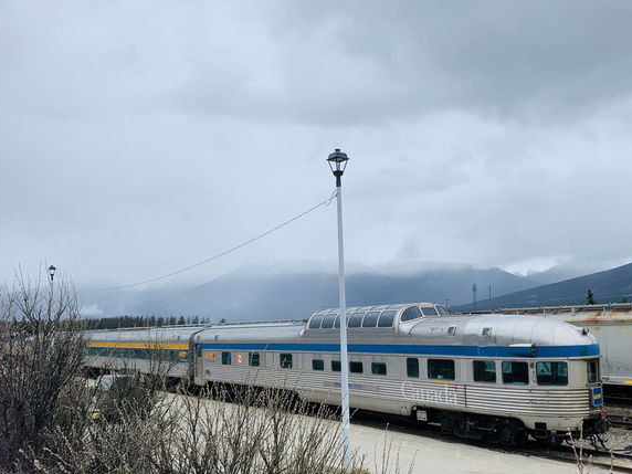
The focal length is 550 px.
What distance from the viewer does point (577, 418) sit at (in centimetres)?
1578

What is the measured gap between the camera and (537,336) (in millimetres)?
16505

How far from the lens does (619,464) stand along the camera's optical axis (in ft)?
50.2

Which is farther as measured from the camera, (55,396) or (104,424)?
(55,396)

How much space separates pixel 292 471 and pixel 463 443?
44.3 ft

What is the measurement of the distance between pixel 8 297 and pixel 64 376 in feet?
14.2

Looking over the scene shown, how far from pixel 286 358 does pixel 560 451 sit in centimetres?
1140

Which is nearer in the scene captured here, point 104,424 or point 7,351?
point 104,424

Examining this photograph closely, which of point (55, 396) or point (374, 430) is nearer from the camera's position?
point (55, 396)

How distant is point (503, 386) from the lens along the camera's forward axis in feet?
54.6

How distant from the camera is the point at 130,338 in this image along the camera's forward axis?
37.1 m

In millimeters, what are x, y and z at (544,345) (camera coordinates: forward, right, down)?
(16256, 6715, 3189)

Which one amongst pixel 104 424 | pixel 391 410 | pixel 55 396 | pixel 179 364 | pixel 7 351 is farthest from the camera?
pixel 179 364

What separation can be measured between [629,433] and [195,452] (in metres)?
18.1

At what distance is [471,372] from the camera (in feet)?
57.1

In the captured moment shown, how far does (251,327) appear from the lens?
27.6 m

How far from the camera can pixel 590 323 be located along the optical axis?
25519 mm

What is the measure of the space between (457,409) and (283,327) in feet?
33.0

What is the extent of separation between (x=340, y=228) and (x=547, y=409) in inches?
314

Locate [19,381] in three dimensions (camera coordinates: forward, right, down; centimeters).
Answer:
(1196, -649, 317)

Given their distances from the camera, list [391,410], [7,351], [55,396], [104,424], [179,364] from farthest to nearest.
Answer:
[179,364] → [391,410] → [7,351] → [55,396] → [104,424]

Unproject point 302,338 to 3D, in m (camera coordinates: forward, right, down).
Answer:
(23.42, -0.59, 4.33)

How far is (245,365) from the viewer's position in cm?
2676
